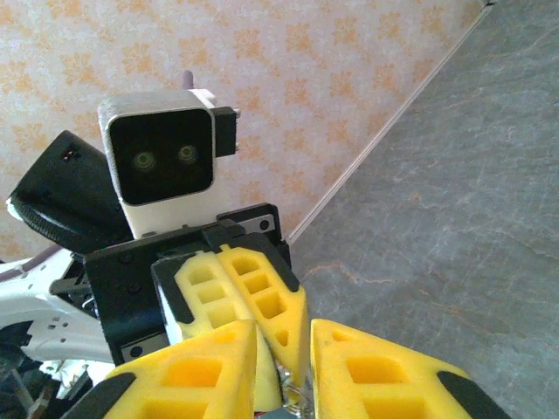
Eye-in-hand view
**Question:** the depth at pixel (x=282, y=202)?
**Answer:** 746 mm

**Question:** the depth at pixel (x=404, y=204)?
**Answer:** 503 mm

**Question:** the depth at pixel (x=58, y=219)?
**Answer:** 200 mm

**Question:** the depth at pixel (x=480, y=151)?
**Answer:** 451 mm

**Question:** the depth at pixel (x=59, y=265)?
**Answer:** 294 mm

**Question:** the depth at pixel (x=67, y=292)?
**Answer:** 271 mm

